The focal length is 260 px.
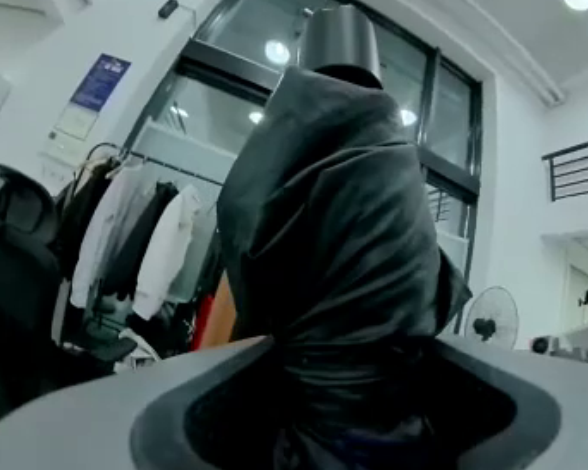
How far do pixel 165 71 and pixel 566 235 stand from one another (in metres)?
4.818

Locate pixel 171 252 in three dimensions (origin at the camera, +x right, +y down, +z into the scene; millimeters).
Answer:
(-727, 107, 1510)

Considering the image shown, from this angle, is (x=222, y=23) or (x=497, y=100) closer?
(x=222, y=23)

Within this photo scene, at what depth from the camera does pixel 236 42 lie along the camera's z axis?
2.146 metres

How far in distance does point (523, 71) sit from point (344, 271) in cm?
462.6

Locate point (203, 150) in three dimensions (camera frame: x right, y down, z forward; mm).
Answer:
(-711, -638, 1938)

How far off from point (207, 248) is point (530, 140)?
4.231 metres

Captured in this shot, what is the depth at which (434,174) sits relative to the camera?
241.3 centimetres

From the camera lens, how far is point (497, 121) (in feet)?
7.956

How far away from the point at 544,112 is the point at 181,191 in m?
5.185

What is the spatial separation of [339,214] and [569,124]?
4844mm

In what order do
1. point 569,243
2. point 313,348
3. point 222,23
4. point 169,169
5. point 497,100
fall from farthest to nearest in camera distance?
point 569,243 → point 497,100 → point 222,23 → point 169,169 → point 313,348

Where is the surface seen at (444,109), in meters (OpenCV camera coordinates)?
(1.849, -1.580, 2.669)

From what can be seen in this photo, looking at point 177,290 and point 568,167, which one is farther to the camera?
point 568,167

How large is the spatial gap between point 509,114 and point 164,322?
451.7cm

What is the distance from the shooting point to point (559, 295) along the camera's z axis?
104.58 inches

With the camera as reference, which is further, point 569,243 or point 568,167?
point 569,243

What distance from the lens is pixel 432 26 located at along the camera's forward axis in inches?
90.70

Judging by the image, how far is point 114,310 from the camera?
217.7 centimetres

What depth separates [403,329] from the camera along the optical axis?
0.087 meters

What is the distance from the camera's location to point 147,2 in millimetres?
1516

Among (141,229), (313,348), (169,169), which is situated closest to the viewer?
(313,348)

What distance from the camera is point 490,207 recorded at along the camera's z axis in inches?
92.42
